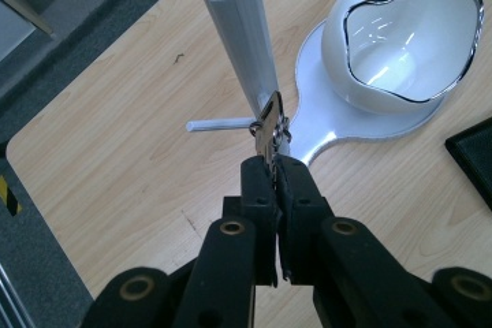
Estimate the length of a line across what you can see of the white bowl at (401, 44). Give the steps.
True size: about 13.0 cm
Edge pixels: (323, 56), (472, 56)
Size in the image = 472 - 323 = 149 px
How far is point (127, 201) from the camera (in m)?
0.371
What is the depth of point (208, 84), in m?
0.387
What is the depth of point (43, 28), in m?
1.211
